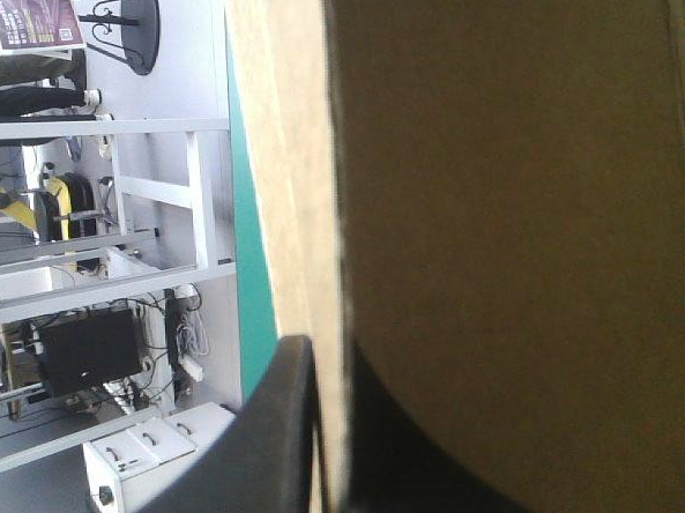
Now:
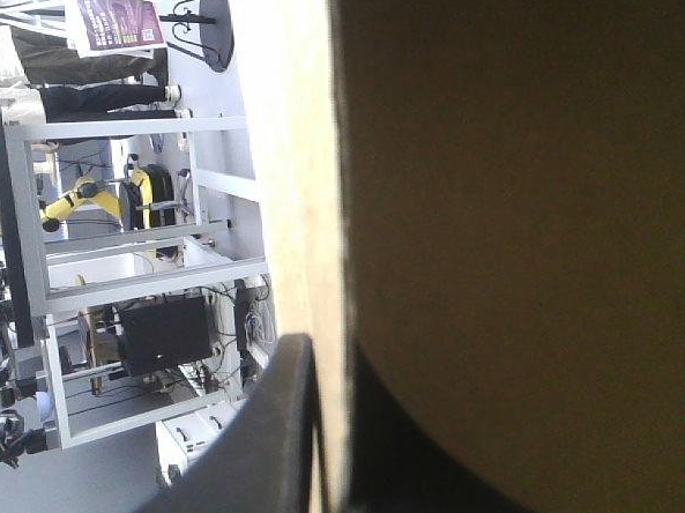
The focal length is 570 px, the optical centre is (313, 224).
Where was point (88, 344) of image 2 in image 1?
[3, 366]
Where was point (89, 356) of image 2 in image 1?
[5, 379]
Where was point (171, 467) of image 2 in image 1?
[102, 489]
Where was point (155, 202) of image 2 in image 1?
[74, 212]
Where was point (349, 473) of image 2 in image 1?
on the gripper
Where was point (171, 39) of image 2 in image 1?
[90, 40]
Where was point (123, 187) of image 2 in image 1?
[38, 197]
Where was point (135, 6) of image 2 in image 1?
[52, 4]
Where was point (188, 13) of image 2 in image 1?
[109, 14]
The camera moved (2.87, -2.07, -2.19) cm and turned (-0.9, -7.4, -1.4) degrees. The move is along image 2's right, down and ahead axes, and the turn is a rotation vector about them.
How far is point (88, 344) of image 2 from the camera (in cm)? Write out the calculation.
Same point in image 1: (3, 366)
Lens distortion: small
Without the rotation = (3, 366) rotated by (0.9, 7.4, 1.4) degrees = (91, 342)
Shift in x = 91 - 88 = 3 px, too small to triangulate
Depth by eye ≈ 294.9 cm
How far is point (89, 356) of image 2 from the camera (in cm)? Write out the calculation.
Same point in image 1: (5, 379)
Lens distortion: small
Without the rotation = (5, 379) rotated by (0.9, 7.4, 1.4) degrees = (92, 355)
Shift in x = 92 - 89 = 3 px, too small to triangulate
Depth by eye ≈ 295.6 cm
